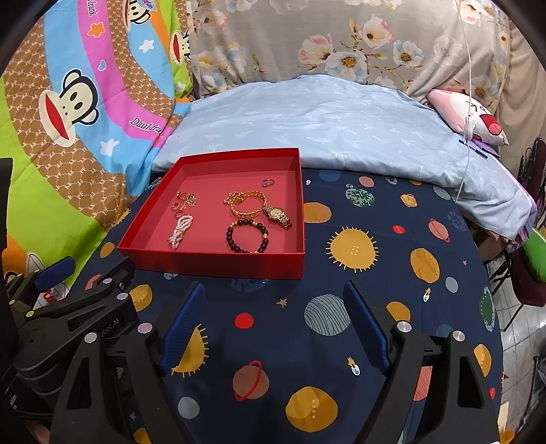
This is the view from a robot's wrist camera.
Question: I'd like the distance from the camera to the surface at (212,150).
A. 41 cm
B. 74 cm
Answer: A

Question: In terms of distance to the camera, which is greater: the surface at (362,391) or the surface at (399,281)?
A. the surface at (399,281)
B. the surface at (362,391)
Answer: A

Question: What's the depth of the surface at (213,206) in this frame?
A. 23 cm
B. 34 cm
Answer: B

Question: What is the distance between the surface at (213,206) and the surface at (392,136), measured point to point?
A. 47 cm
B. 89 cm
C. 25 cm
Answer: A

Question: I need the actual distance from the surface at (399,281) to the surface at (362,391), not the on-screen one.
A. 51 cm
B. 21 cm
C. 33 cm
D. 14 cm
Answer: D

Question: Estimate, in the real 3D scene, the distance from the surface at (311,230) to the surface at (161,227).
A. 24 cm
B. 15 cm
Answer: A

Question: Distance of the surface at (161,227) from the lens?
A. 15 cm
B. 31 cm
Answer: B

